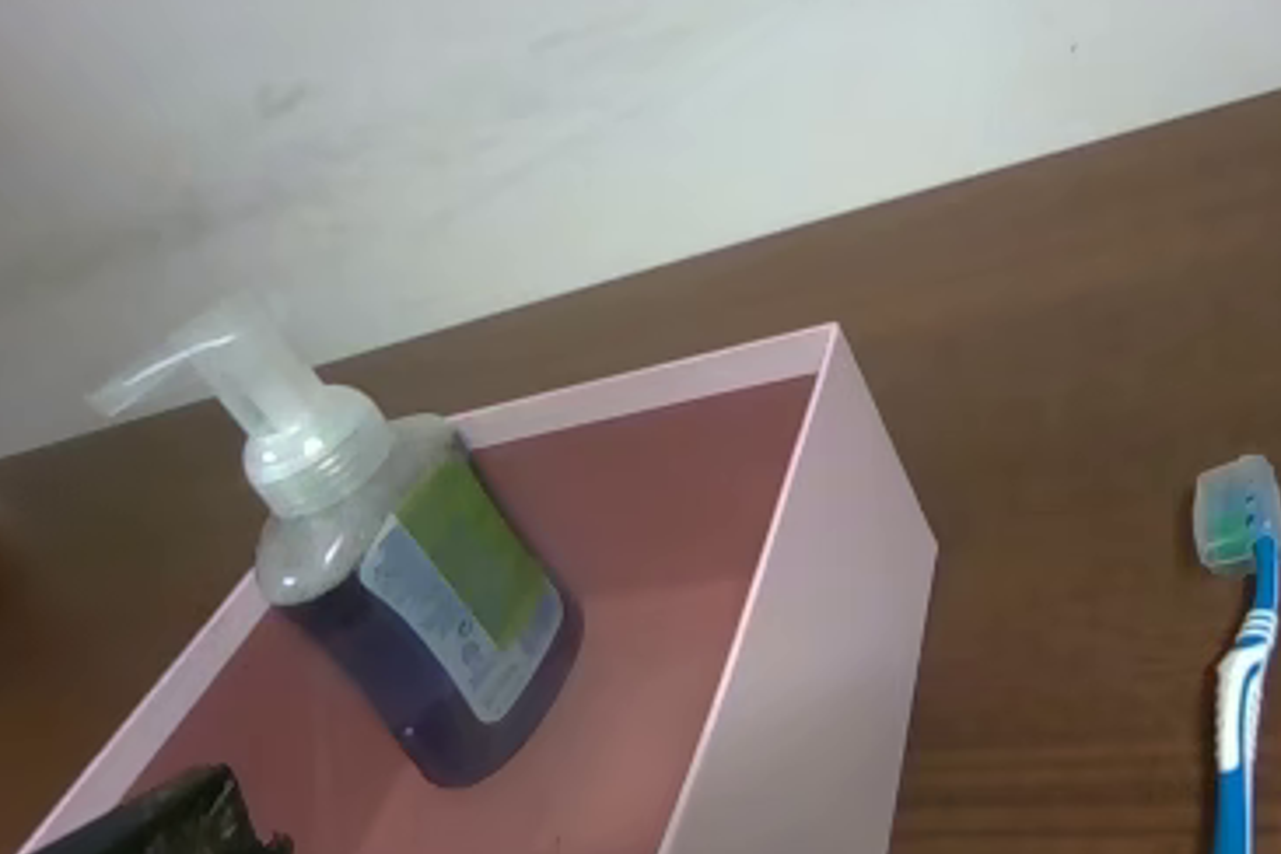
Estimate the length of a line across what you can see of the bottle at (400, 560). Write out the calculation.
Actual size ~ 17.0 cm
Edges: (192, 323), (541, 720)
Size in the image = sqrt((541 - 192)**2 + (720 - 323)**2) = 529 px
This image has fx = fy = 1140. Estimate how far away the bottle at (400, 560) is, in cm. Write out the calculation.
Distance from the camera = focal length * actual size / size in the image = 1140 * 17.0 / 529 = 36.6 cm
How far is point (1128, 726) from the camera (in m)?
0.296
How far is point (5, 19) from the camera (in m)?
0.692
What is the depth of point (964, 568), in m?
0.371
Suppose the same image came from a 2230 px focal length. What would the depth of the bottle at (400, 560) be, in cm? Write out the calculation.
Distance from the camera = focal length * actual size / size in the image = 2230 * 17.0 / 529 = 71.7 cm
